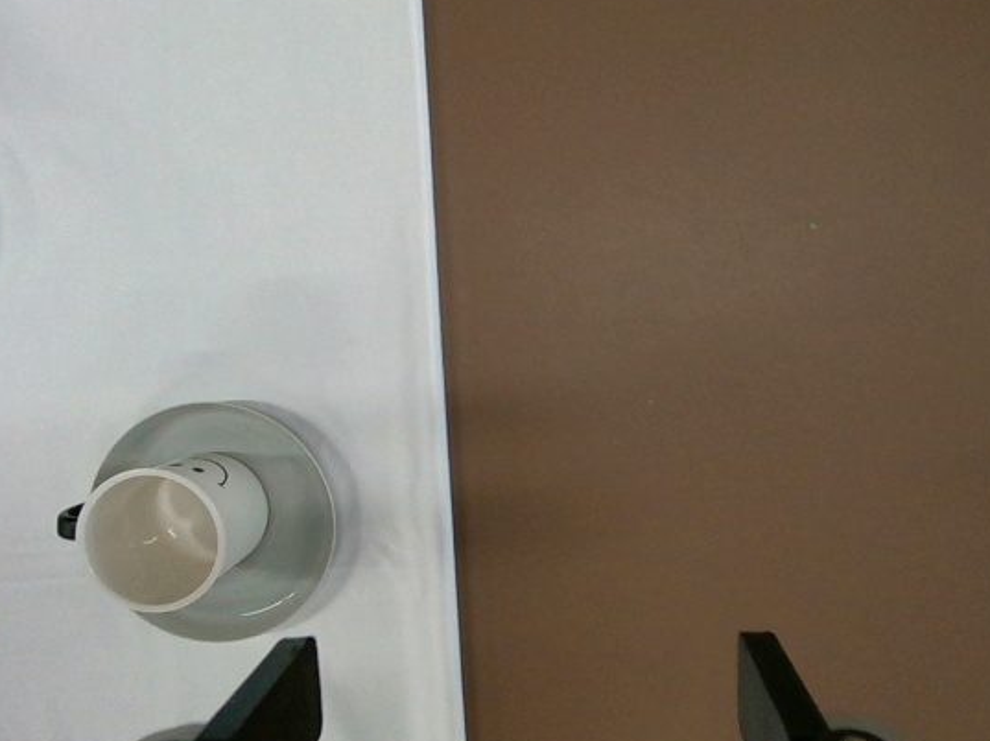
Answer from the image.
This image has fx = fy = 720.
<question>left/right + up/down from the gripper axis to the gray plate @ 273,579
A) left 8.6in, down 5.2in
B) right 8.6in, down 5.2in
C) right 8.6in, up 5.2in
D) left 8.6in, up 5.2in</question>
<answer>A) left 8.6in, down 5.2in</answer>
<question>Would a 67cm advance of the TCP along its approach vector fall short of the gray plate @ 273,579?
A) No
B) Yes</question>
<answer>A) No</answer>
